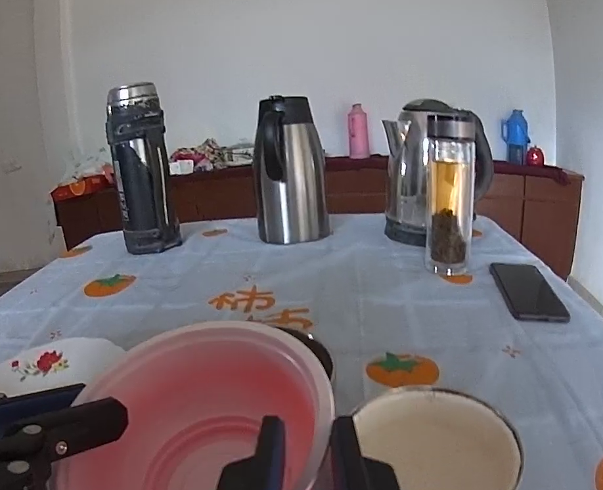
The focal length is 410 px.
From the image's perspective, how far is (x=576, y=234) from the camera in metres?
2.14

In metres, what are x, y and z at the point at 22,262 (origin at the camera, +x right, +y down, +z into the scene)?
(-2.755, 0.028, 3.306)

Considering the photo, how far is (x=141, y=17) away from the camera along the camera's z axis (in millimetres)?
2542

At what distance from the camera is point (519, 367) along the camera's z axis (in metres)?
0.31

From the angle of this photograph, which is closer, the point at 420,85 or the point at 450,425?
the point at 450,425

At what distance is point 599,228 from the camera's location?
1861 millimetres

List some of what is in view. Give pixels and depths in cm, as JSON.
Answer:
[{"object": "cream enamel bowl", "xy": [436, 457], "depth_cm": 20.4}]

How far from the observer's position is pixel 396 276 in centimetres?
52.9

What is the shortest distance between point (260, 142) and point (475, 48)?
91.94 inches

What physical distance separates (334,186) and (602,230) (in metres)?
1.61

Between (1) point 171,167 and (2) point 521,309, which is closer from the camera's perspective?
(2) point 521,309

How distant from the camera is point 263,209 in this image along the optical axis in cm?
71.2

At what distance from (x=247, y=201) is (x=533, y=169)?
1.76 m

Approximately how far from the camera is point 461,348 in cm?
35.1

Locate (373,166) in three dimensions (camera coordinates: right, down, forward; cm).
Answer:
(41.7, -47.2, 232.8)

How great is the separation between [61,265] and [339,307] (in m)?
0.62

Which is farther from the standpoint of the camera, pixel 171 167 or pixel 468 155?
pixel 171 167

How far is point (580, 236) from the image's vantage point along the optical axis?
82.06 inches
